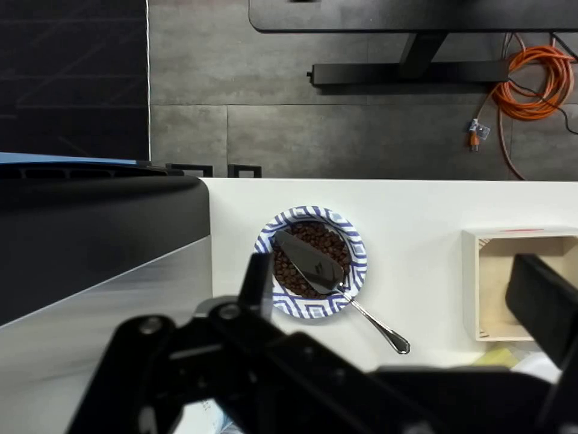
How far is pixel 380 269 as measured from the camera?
60.4cm

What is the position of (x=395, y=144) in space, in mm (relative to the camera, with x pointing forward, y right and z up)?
(1383, 336, 229)

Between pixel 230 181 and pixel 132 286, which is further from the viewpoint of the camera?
pixel 230 181

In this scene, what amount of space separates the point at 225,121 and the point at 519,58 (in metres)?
0.920

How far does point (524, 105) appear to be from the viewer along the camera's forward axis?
4.290ft

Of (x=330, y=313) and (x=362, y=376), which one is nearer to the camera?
(x=362, y=376)

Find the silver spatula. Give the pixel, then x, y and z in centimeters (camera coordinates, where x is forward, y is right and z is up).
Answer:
(312, 263), at (59.2, 3.1, -6.2)

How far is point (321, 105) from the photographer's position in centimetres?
140.3

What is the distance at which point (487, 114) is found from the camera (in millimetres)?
1332

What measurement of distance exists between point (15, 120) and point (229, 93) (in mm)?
734

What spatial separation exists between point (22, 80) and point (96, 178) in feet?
4.501

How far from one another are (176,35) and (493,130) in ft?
3.441

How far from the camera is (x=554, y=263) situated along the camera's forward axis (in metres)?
0.556

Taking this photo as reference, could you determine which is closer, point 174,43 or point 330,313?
point 330,313

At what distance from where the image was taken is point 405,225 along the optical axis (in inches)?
23.36

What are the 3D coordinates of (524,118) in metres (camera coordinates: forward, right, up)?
(1.314, 0.715, 0.299)

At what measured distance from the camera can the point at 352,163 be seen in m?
1.408

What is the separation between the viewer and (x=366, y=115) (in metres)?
1.386
